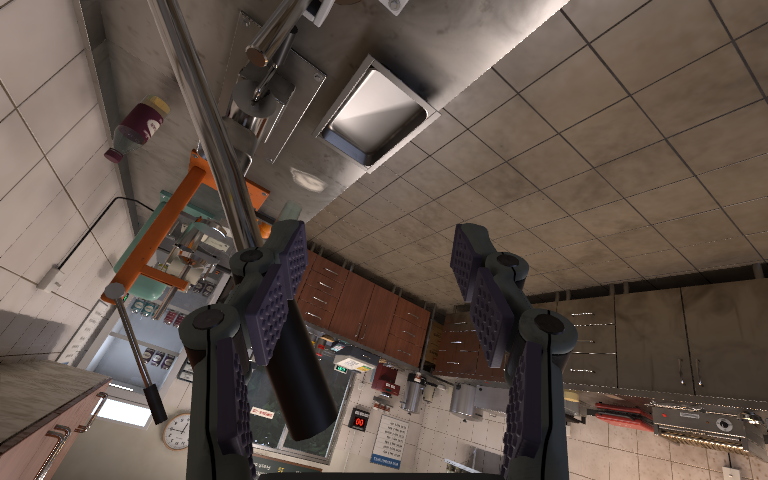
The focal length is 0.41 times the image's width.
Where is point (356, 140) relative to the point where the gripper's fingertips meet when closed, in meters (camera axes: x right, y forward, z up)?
(-0.064, 0.663, 0.247)

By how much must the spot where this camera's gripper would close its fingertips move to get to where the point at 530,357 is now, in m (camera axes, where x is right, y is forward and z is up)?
(0.038, -0.056, -0.021)

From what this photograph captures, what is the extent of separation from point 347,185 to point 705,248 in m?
2.300

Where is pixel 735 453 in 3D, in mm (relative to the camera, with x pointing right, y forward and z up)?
(2044, 1945, -1242)

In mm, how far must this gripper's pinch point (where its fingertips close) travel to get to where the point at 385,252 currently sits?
3183

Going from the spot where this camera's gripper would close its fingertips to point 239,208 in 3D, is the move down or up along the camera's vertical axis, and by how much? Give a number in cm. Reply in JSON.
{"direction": "up", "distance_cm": 2.7}

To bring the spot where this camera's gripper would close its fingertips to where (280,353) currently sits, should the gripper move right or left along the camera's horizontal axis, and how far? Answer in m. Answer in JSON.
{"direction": "left", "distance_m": 0.057}

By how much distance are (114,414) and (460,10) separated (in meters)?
3.155

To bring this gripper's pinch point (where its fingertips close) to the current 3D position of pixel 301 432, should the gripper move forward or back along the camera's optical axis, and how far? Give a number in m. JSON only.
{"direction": "forward", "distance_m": 0.047}

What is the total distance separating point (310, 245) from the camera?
3.707 meters

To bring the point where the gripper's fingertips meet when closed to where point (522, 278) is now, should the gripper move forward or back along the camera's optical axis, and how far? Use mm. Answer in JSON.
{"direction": "back", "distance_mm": 24}

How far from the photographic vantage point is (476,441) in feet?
11.810

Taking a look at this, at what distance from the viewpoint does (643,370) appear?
215.1 cm

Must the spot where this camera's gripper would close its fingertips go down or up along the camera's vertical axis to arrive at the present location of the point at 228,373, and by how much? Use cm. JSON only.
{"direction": "down", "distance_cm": 2.2}

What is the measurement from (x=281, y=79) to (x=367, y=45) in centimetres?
20.6

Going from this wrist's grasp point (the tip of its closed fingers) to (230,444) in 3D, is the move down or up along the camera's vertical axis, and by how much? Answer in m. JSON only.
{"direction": "down", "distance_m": 0.031}

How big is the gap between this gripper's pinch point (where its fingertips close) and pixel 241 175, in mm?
109

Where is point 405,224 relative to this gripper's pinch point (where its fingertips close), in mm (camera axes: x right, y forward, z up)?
(178, 2611, 136)

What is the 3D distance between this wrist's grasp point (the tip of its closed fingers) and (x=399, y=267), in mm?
3420

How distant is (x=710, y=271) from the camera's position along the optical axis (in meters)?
2.186
